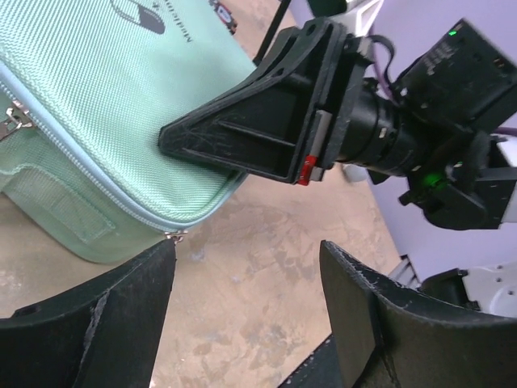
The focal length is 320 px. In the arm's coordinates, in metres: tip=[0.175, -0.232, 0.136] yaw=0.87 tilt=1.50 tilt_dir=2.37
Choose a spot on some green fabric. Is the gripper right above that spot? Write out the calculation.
Green fabric: at (114, 78)
Going straight down, the gripper lands at: (119, 307)
Gap right in the image ≈ -0.075 m
Gap up in the image ≈ 0.090 m
Image right, in the arm's axes = (cos(yaw), sin(yaw)) = (cos(0.87), sin(0.87)) = (0.645, 0.764)
Image up, in the arm's axes = (-sin(yaw), cos(yaw)) = (-0.764, 0.645)
Move = gap right × image right + gap up × image up = -0.075 × (0.645, 0.764) + 0.090 × (-0.764, 0.645) = (-0.117, 0.001) m
New position = tip + move = (0.175, -0.232) + (-0.117, 0.001) = (0.058, -0.231) m
Distance to move = √((-0.117)² + 0.001²) = 0.117 m
Lined up (within 0.02 m)? 0.117 ≥ 0.02, so no
